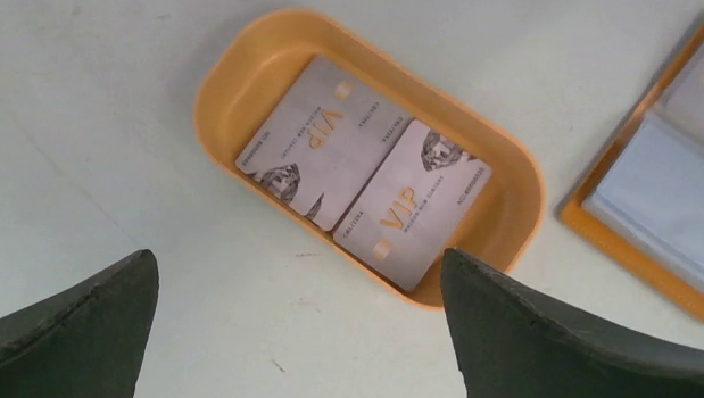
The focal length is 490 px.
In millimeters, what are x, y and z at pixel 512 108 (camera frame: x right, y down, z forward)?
(96, -55, 306)

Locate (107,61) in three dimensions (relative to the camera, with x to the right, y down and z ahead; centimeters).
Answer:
(-16.2, -9.1, 30.8)

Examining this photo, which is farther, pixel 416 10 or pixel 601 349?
pixel 416 10

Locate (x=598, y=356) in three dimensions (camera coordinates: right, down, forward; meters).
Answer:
(0.035, 0.023, 0.074)

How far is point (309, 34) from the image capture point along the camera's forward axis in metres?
0.288

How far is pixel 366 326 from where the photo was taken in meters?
0.287

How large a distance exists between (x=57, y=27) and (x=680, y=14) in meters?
0.397

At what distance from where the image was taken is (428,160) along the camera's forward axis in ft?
0.942

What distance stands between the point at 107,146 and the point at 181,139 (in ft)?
0.161

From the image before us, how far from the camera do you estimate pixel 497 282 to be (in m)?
0.113

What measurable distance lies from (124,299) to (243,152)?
0.604ft

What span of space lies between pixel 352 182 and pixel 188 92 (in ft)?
0.399

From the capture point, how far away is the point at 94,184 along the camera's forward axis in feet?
0.973

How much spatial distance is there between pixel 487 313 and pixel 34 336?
0.301 feet

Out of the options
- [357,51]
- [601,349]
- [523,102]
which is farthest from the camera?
[523,102]

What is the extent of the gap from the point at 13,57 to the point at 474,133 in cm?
30.4

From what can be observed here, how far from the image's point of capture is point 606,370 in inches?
2.80

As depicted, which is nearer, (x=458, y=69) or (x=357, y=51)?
(x=357, y=51)

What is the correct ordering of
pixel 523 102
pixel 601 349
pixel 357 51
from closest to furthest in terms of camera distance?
pixel 601 349 < pixel 357 51 < pixel 523 102

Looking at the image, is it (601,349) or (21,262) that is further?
(21,262)

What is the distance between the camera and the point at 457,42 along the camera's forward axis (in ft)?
1.021

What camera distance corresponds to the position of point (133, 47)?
0.309 meters

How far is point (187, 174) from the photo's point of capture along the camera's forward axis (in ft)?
0.978
